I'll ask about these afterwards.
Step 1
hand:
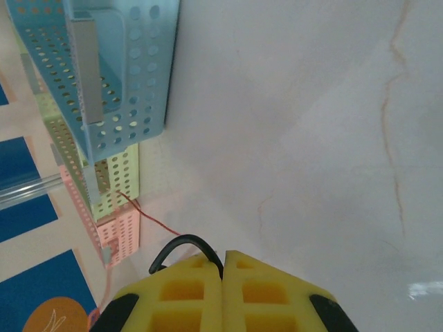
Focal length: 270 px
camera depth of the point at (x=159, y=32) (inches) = 8.0
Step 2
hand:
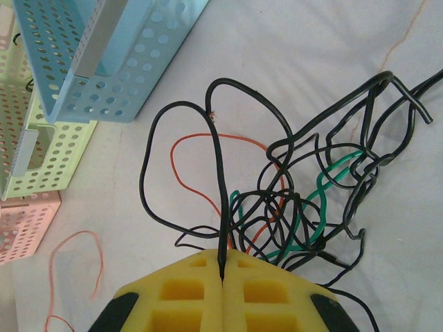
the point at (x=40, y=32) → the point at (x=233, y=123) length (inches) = 10.5
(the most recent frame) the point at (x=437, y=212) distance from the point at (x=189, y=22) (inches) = 8.6
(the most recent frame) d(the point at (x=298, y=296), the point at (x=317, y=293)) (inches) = 0.2
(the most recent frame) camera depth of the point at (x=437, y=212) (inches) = 5.0
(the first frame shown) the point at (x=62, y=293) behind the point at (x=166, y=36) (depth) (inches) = 22.7
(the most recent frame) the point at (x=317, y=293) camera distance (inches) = 2.5
